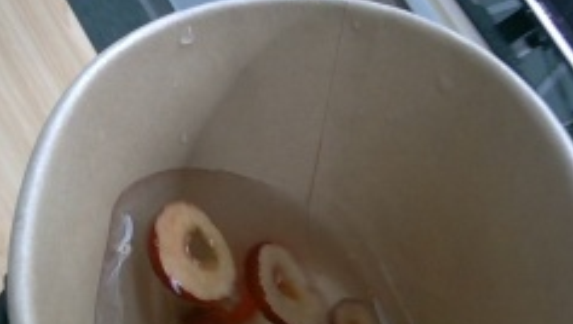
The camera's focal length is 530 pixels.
[INFO] sensor-to-surface at <518, 97> distance: 0.09m
[INFO] Euclidean the surface at <487, 10>–the surface at <504, 22>: 0.09m
[INFO] estimated 3D distance, the surface at <13, 117> to the surface at <1, 269>: 0.13m
[INFO] Distance (the surface at <537, 81>, the surface at <518, 97>): 2.05m
[INFO] the surface at <504, 22> observed depth: 1.77m
[INFO] the surface at <90, 3> z distance from camera: 1.54m
[INFO] range to the surface at <1, 269>: 0.34m
[INFO] the surface at <487, 10> range from camera: 1.73m
